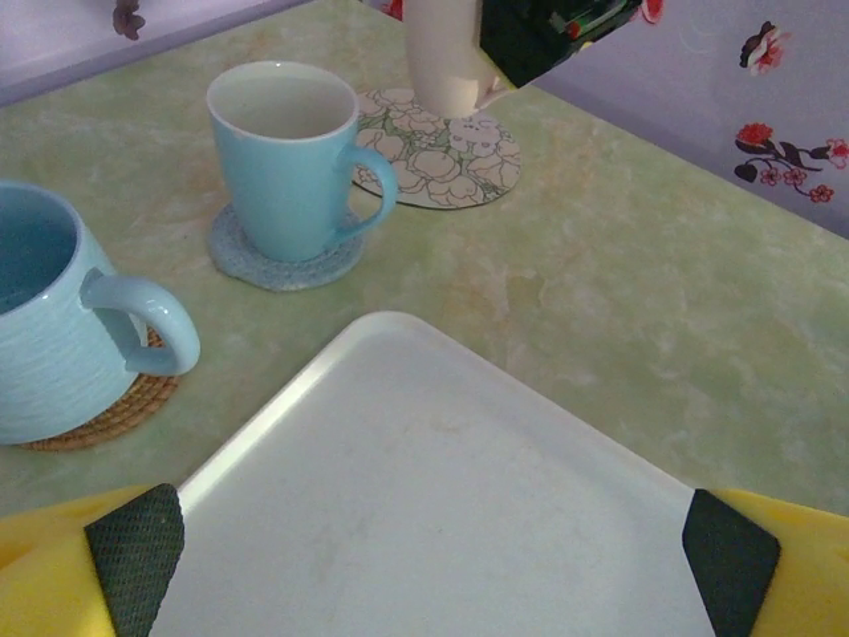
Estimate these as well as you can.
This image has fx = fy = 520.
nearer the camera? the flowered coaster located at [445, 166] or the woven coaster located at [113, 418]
woven coaster

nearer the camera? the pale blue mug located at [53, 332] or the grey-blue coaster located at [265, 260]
pale blue mug

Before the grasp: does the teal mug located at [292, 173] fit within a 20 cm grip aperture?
Yes.

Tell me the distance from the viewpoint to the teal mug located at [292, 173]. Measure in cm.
28

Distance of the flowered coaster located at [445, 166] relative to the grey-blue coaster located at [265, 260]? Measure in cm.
19

